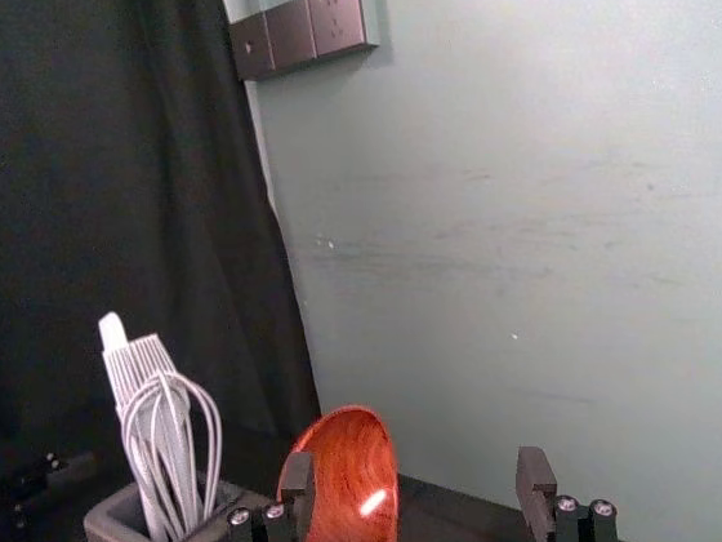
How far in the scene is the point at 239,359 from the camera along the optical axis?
96.3cm

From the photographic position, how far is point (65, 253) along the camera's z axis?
0.76m

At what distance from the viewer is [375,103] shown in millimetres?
769

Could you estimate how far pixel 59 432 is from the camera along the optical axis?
73.3 centimetres

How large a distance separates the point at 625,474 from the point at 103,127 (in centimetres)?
91.4

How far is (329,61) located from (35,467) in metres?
0.65

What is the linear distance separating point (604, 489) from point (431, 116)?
0.60m

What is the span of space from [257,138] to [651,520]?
0.86 meters

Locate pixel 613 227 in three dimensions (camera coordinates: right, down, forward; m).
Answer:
(0.315, -0.054, 0.621)

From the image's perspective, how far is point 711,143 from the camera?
539 millimetres

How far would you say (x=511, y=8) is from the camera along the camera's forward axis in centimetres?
62.2

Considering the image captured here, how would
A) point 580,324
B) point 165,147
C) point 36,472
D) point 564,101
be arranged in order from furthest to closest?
point 165,147 → point 580,324 → point 564,101 → point 36,472

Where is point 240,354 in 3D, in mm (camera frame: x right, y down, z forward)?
(-226, 157, 962)

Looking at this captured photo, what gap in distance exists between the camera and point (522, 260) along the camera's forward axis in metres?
0.70

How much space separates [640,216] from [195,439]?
64.6cm

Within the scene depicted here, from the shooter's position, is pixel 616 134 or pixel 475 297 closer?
pixel 616 134

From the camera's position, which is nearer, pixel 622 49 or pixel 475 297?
pixel 622 49

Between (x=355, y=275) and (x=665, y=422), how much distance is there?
1.682 ft

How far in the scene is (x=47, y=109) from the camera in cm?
72.3

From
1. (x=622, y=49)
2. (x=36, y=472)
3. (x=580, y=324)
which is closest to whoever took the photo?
(x=36, y=472)

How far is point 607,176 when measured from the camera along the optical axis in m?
0.61

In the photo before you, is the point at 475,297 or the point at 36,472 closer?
the point at 36,472

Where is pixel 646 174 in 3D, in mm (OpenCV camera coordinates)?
(337, -113, 584)
